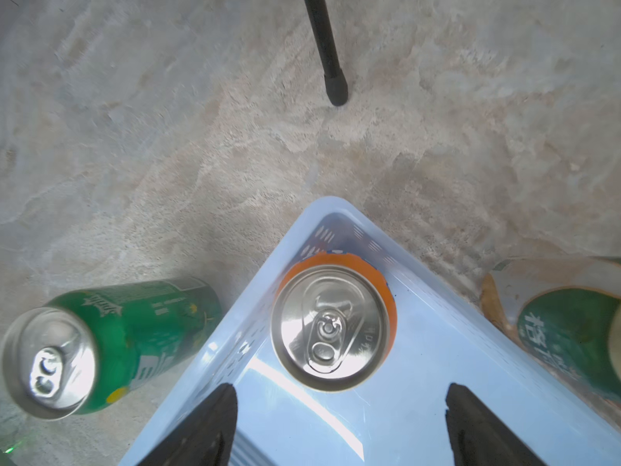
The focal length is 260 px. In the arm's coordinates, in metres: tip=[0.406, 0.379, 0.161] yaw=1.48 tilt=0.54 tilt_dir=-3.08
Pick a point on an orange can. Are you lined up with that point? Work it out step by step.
Orange can: pixel (329, 326)
Going straight down, the gripper lands at: (348, 366)
Gap right in the picture ≈ -0.009 m
Gap up in the picture ≈ 0.017 m
Picture right, in the arm's axes = (cos(yaw), sin(yaw)) = (cos(1.48), sin(1.48)) = (0.091, 0.996)
Picture up, in the arm's axes = (-sin(yaw), cos(yaw)) = (-0.996, 0.091)
Move = gap right × picture right + gap up × picture up = -0.009 × (0.091, 0.996) + 0.017 × (-0.996, 0.091) = (-0.018, -0.007) m
Goal = tip + move = (0.406, 0.379) + (-0.018, -0.007) = (0.388, 0.372) m
Length of the move = √((-0.018)² + (-0.007)²) = 0.019 m
Lined up (within 0.02 m)? 0.019 < 0.02, so yes
